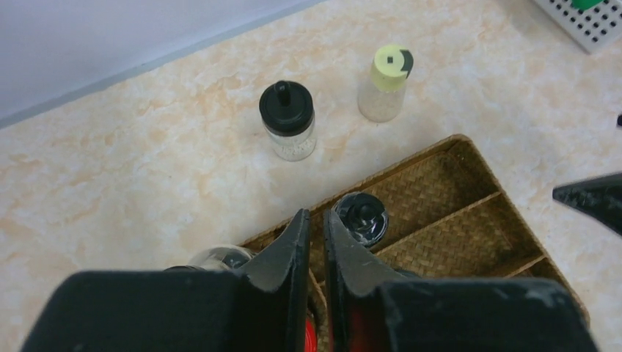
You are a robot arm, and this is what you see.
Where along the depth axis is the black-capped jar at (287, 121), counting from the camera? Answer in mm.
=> About 358 millimeters.
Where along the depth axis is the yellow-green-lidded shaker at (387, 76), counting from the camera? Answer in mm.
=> About 374 millimeters.
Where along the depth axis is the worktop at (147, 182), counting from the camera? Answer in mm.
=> About 454 millimeters.
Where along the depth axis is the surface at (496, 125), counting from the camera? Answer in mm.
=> About 467 millimeters.
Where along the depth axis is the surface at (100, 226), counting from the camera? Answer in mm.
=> About 437 millimeters.
